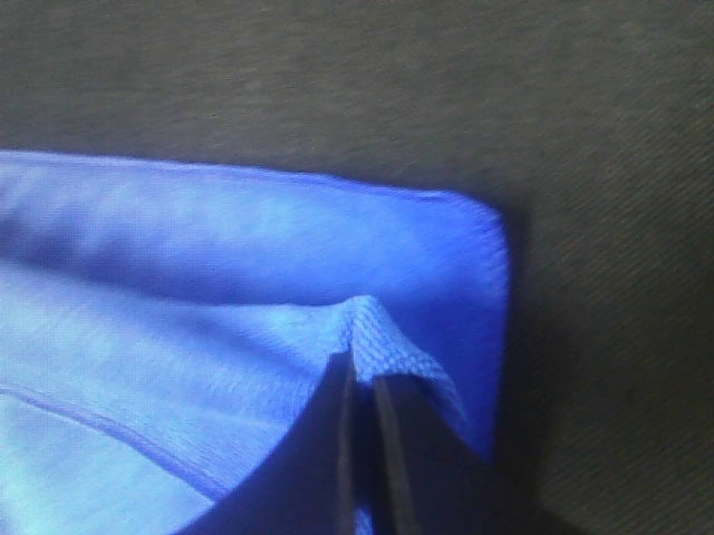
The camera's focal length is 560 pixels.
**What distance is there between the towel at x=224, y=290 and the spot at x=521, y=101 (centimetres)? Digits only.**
11.7

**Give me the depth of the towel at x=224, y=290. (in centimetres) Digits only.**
19.5

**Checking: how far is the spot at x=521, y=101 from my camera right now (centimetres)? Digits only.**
18.0

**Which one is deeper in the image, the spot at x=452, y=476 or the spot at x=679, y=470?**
spot at x=679, y=470

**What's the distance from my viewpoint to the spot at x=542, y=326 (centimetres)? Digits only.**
16.5

